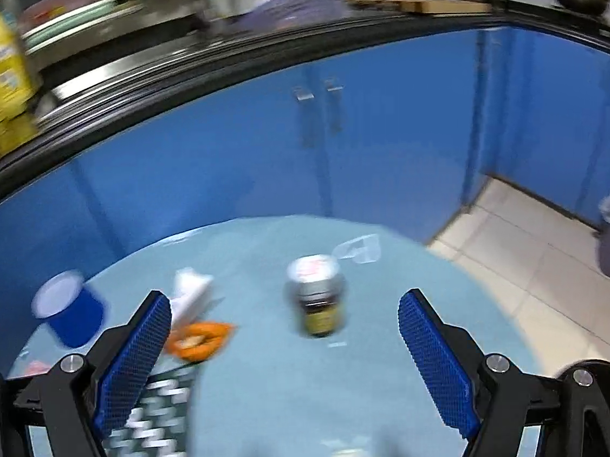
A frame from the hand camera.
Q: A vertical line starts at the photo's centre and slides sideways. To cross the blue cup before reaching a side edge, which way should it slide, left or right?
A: Left.
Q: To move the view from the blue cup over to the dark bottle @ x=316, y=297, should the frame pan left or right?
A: Right.
